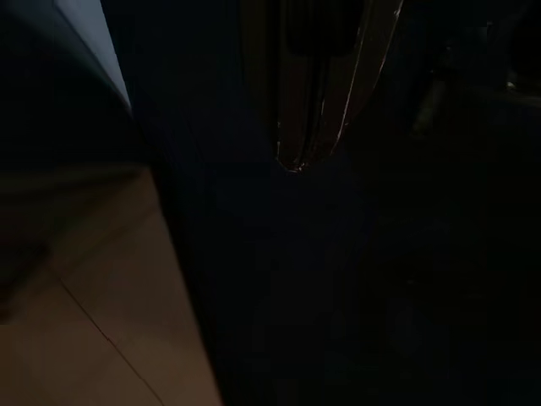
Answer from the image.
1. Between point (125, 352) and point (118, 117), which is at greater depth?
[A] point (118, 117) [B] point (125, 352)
B
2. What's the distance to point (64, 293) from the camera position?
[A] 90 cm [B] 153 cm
A
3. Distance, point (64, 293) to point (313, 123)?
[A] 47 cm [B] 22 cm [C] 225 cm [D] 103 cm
D
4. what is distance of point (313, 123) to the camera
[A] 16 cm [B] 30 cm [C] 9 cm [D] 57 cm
C
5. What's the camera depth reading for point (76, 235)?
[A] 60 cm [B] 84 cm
B
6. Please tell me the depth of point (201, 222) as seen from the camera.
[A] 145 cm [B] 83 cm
B
